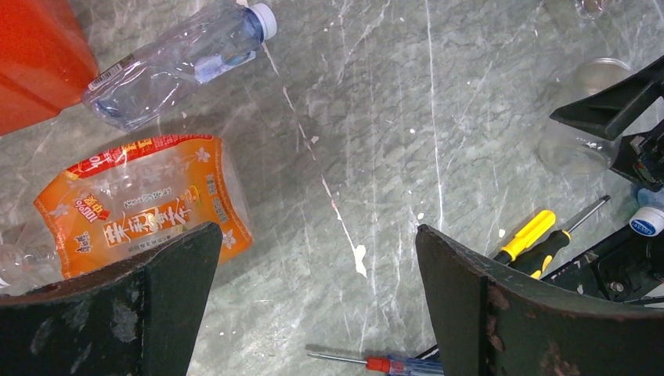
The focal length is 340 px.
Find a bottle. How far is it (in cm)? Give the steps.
Position in the image: (213, 42)
Edges: (163, 34), (197, 89)
Apparent size = √((197 − 163)² + (89 − 34)²) = 65 px
Real size ≈ 5.2 cm
Distance = focal length × real size / apparent size = 340 × 5.2 / 65 = 27.2 cm
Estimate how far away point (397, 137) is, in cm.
37.3
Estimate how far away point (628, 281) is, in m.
0.422
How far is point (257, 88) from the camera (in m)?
0.341
